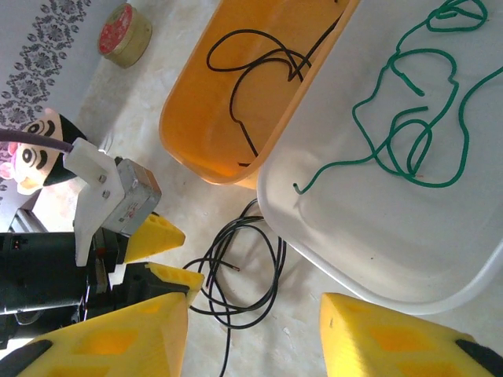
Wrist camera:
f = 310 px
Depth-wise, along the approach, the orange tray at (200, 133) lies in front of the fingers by 0.29 m.
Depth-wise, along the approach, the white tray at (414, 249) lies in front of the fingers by 0.12 m.
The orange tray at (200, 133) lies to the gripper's left.
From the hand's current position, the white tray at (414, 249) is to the right.
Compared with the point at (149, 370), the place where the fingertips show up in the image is higher.
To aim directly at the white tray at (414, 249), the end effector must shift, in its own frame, down.
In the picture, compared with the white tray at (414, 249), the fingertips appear lower.
